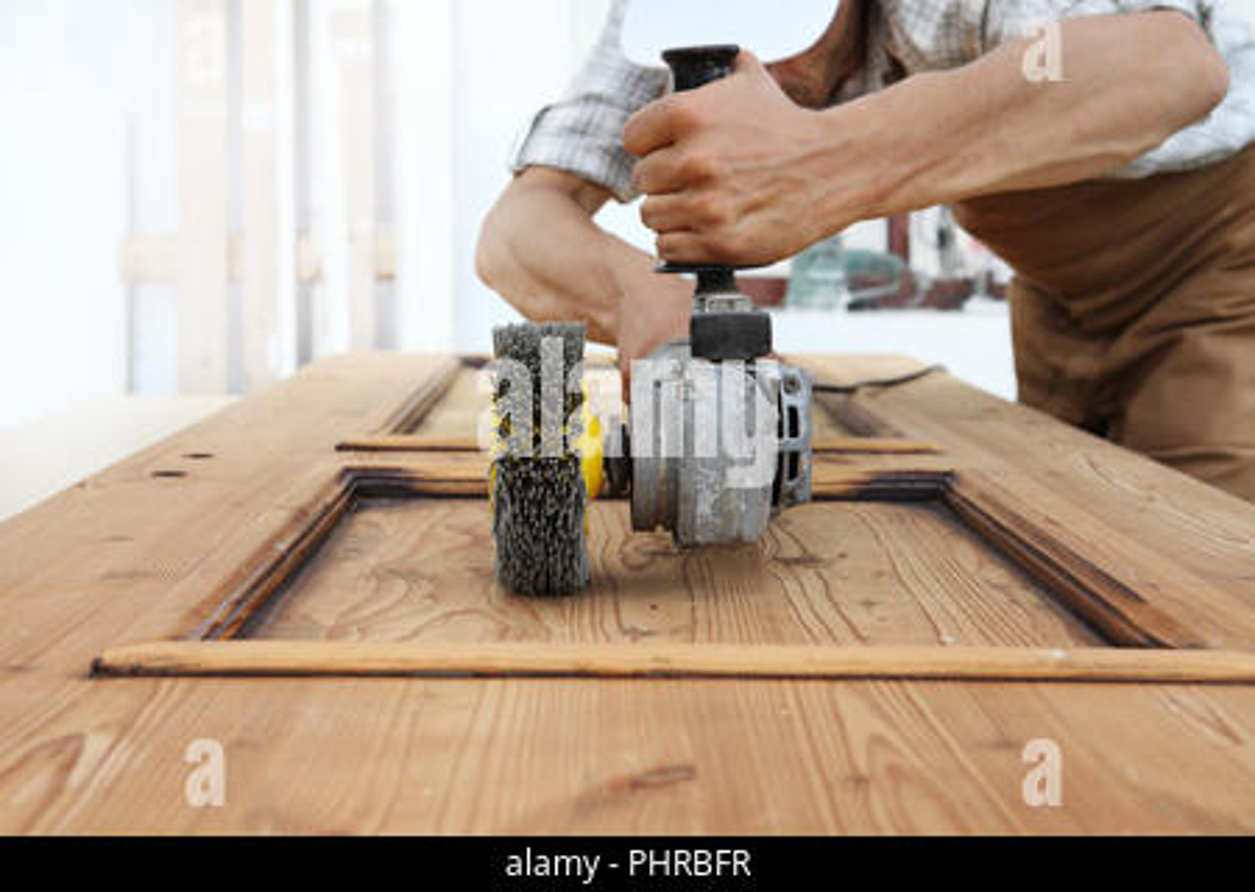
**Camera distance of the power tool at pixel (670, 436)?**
~834 mm

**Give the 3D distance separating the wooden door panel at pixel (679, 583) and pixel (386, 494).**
~259 mm

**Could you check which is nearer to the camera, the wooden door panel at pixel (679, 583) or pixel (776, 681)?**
pixel (776, 681)

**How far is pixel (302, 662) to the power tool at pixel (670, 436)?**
~209 mm

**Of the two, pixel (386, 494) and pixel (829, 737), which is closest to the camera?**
pixel (829, 737)

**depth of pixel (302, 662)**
~736 mm

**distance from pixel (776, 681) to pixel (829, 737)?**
~52 mm

